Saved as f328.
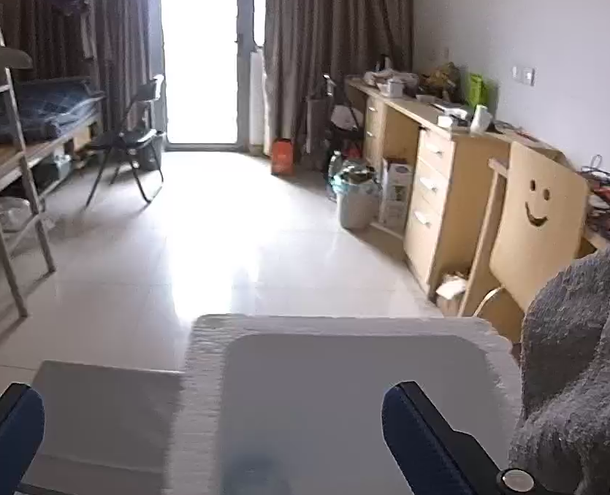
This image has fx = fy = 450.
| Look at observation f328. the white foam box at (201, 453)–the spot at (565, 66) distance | 2.07 m. |
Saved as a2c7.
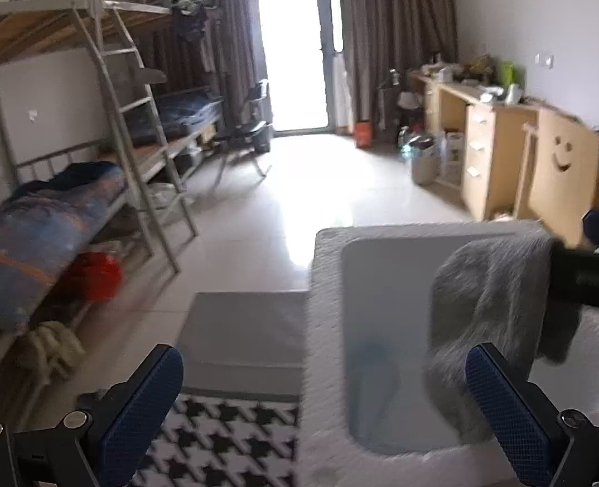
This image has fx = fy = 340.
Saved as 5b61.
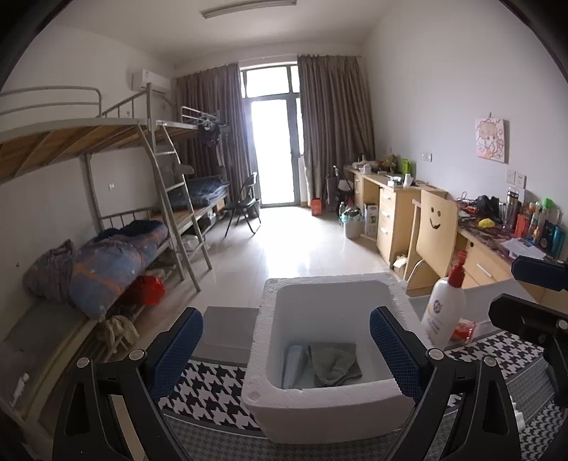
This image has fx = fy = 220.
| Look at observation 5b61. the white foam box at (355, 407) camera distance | 0.13 m. |
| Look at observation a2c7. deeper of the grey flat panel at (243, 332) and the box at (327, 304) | The grey flat panel. |
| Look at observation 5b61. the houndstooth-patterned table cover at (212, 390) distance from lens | 0.28 m. |
